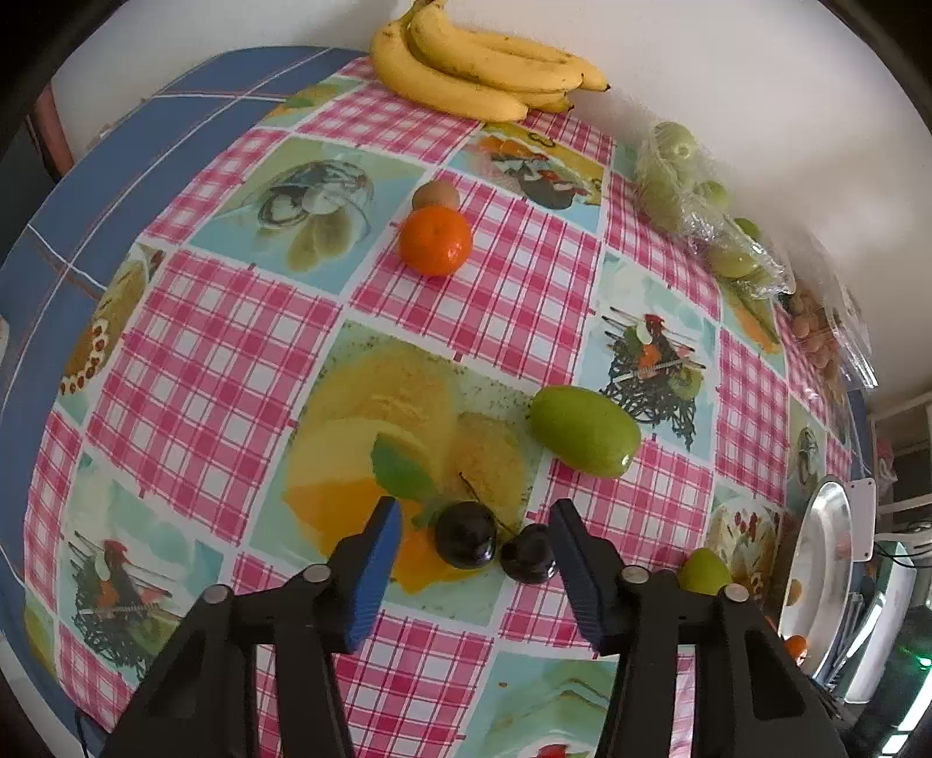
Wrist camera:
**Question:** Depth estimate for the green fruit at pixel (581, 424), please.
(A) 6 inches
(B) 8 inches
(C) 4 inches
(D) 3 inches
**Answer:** A

